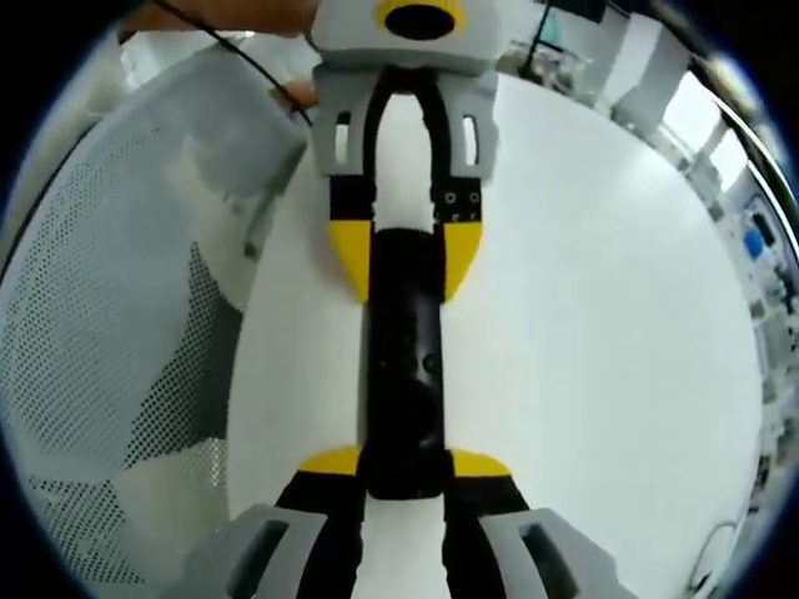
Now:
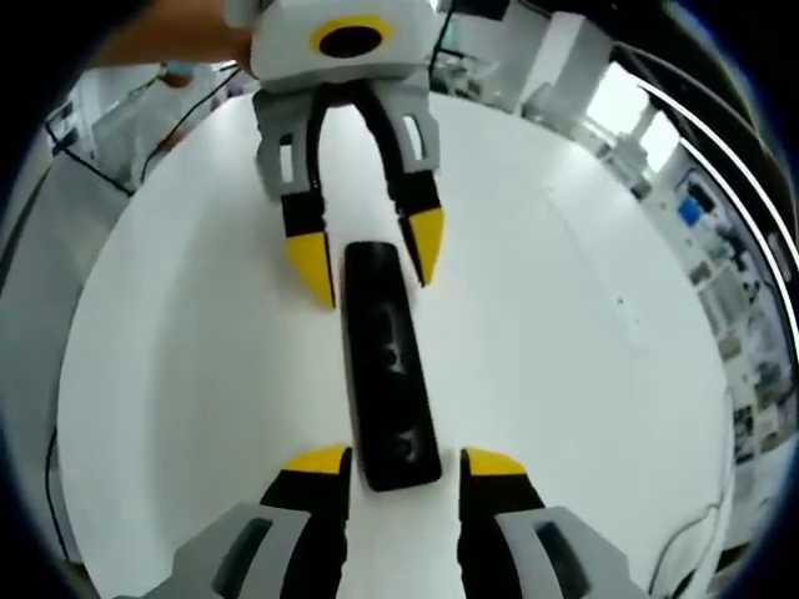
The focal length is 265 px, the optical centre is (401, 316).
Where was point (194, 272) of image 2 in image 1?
[523, 282]
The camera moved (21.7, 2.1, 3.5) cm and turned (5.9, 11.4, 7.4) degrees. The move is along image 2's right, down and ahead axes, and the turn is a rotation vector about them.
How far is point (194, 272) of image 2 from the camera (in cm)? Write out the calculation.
Match in image 1: (523, 282)
Lens distortion: too large to triangulate
Depth: about 16.2 cm
